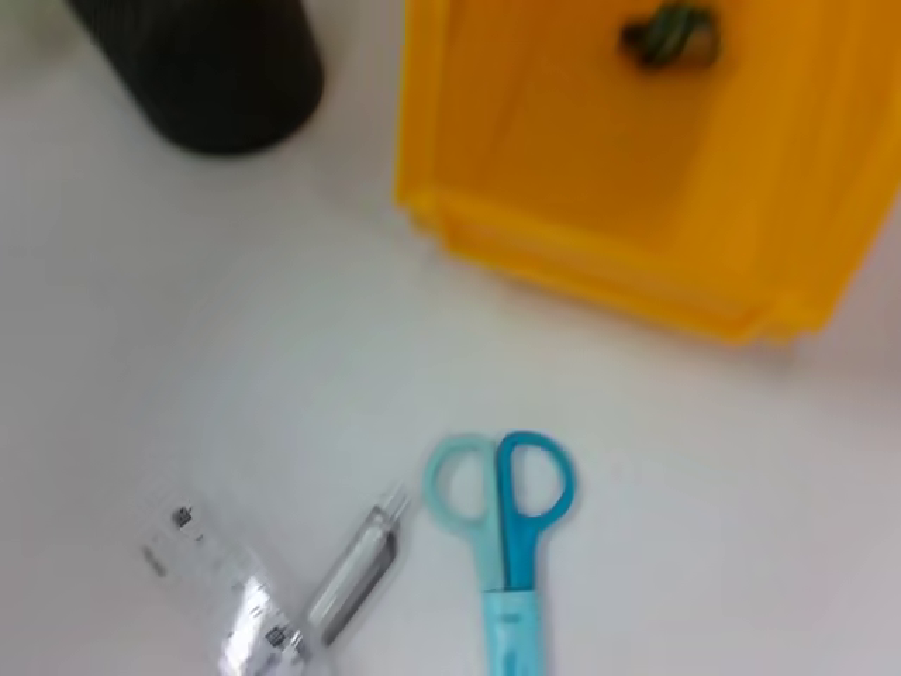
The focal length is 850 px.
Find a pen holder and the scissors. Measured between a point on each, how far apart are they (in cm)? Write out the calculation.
Pen holder: at (204, 64), depth ≈ 30.2 cm
Scissors: at (506, 523), depth ≈ 29.4 cm
Difference across the image ≈ 19.2 cm
Depth difference = 30.2 − 29.4 = 0.8 cm
Distance = √(difference across the image² + depth difference²) = √(19.2² + 0.8²) = 19.2 cm
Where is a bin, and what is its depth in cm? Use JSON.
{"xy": [563, 240], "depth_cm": 26.9}
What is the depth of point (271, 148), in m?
0.360
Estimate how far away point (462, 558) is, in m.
0.295
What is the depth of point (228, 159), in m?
0.359
